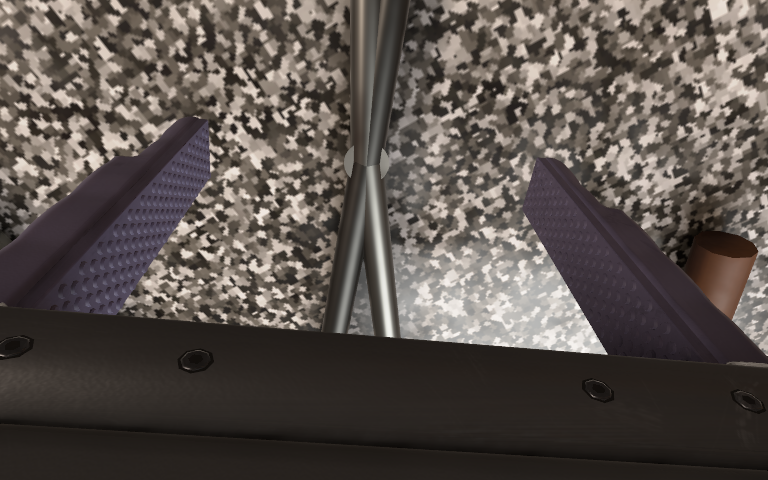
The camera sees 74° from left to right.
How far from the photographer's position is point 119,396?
0.211 feet

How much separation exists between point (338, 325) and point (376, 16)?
167mm

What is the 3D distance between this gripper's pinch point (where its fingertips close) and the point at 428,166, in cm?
6.8

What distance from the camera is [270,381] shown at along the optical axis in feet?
0.228

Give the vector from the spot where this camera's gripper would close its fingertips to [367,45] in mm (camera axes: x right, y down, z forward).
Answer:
(-3, -54, 13)

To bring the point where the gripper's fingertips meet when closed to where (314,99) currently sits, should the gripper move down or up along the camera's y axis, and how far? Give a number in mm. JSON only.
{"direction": "up", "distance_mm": 39}

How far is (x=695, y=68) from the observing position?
0.806 ft

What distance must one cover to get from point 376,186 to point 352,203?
1.5 centimetres

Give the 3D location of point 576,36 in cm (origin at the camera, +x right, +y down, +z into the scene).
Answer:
(8.9, -9.4, 23.7)

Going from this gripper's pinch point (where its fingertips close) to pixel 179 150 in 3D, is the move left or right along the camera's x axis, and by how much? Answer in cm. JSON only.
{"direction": "left", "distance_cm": 6.2}

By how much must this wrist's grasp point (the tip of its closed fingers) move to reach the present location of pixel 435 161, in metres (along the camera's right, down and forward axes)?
(0.031, -0.011, 0.060)

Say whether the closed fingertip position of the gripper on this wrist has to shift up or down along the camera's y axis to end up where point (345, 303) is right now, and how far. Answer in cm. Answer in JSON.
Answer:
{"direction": "down", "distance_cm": 6.6}

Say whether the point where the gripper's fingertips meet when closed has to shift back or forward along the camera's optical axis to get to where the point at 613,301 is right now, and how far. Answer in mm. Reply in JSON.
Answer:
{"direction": "back", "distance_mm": 67}

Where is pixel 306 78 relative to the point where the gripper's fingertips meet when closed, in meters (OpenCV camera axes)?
(-0.033, -0.047, 0.038)

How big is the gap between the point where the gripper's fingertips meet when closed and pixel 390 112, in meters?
0.046

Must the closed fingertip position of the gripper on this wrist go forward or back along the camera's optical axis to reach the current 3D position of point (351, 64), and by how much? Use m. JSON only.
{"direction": "forward", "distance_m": 0.023}

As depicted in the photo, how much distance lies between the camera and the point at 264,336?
7.7 centimetres

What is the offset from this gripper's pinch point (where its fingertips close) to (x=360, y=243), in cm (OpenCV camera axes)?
(-0.8, 3.1, 6.4)

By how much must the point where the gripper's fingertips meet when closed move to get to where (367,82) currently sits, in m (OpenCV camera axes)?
(-0.003, -0.040, 0.021)
